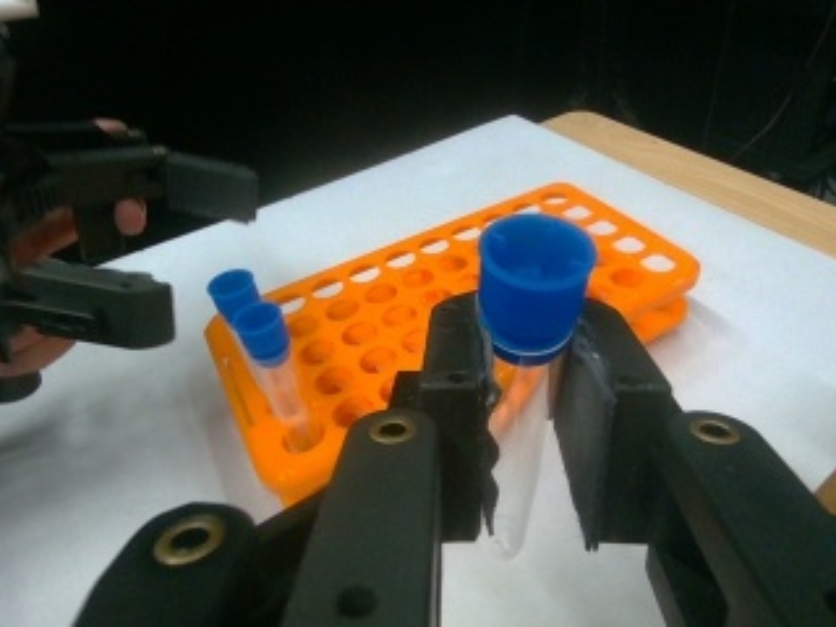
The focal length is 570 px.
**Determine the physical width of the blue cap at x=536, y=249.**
13 millimetres

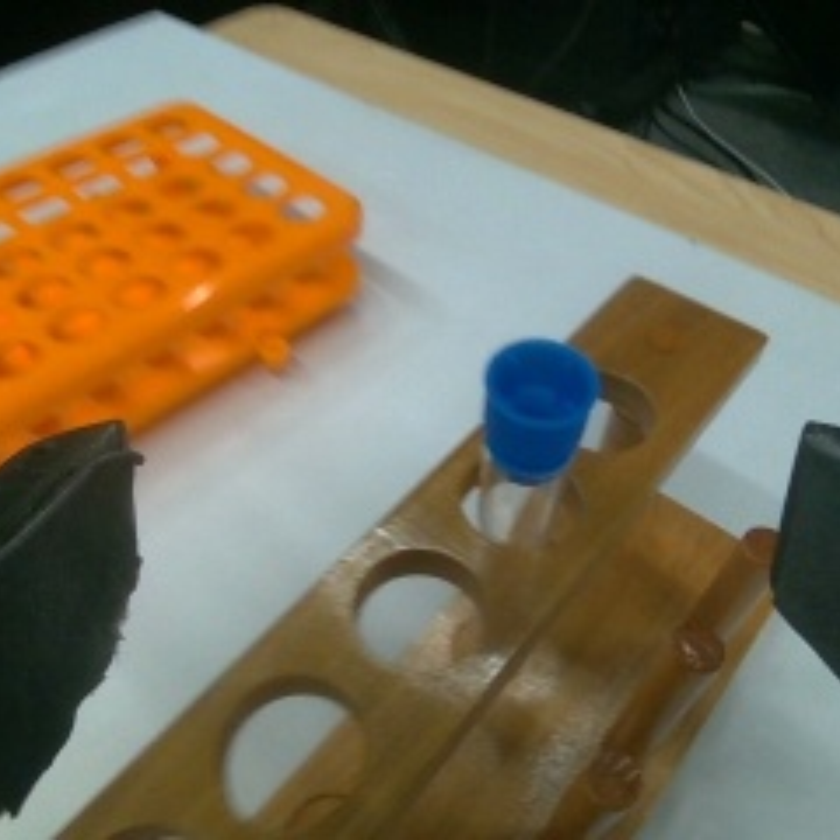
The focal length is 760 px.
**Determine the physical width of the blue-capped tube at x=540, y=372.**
13 millimetres

